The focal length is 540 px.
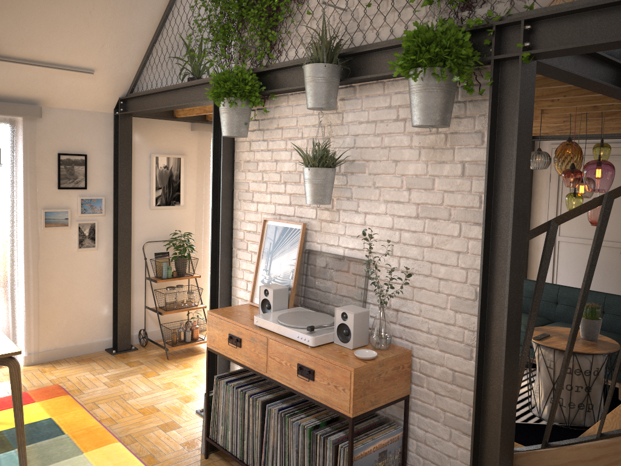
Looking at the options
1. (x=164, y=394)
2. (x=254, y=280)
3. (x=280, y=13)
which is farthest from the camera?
(x=164, y=394)

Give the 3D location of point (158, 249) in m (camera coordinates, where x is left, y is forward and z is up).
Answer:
(1.62, 5.73, -0.42)

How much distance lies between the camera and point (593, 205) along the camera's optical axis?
2.27 meters

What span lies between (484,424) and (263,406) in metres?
1.21

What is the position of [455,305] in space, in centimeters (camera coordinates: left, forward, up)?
(-69, 256, -45)

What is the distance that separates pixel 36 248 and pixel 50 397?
4.48ft

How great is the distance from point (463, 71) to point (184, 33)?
325 centimetres

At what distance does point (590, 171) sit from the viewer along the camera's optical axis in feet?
13.5

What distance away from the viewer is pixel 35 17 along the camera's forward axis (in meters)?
4.13

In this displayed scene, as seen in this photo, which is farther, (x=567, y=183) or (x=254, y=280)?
(x=567, y=183)

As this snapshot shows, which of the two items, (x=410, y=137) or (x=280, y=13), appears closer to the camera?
(x=410, y=137)

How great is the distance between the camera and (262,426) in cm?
301

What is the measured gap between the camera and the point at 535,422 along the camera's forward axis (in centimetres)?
409

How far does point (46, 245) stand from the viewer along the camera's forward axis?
196 inches

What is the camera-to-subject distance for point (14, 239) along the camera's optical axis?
188 inches

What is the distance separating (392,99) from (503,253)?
3.26 feet

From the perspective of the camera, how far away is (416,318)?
274 centimetres

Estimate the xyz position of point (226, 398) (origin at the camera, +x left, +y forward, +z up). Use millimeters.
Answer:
(509, 3254, -1143)

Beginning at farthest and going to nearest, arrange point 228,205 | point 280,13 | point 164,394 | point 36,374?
1. point 36,374
2. point 164,394
3. point 228,205
4. point 280,13

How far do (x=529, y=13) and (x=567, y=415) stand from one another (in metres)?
3.11

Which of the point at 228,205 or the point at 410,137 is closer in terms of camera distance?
the point at 410,137

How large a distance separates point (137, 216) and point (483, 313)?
4.09m

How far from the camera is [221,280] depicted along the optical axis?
3933mm
